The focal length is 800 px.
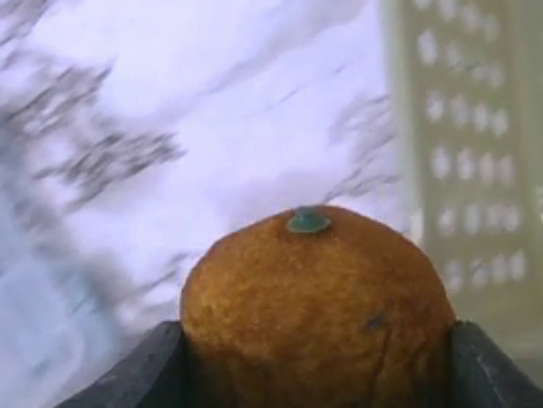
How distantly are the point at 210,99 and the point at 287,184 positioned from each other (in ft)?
0.169

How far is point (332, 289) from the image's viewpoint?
0.417 ft

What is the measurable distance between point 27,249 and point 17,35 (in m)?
0.106

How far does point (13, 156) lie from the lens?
1.310 ft

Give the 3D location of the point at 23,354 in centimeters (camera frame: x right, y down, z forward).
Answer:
(-11.5, 7.0, 38.1)

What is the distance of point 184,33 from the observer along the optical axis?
0.342 m

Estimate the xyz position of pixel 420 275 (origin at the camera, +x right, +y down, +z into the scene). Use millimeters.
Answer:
(26, 12, 135)

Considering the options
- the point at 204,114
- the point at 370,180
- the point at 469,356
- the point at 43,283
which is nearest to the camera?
the point at 469,356

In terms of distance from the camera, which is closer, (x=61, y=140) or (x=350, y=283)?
(x=350, y=283)

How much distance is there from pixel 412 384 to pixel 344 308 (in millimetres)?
17

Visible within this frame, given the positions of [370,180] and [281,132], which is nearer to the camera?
[370,180]

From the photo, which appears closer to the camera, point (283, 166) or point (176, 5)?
point (283, 166)

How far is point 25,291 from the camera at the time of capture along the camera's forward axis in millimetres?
379

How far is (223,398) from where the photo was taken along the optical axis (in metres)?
0.130

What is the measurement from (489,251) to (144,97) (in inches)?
7.32

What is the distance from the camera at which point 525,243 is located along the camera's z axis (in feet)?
0.804

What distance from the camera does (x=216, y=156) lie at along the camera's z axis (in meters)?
0.331

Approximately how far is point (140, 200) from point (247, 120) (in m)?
0.065

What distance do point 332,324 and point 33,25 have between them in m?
0.312

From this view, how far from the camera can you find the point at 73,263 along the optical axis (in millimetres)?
376

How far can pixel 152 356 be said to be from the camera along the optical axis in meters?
0.125

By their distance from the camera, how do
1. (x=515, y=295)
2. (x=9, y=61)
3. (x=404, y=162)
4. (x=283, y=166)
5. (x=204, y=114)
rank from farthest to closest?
(x=9, y=61) > (x=204, y=114) > (x=283, y=166) > (x=515, y=295) > (x=404, y=162)

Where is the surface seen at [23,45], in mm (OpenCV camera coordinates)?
(-118, -75, 397)
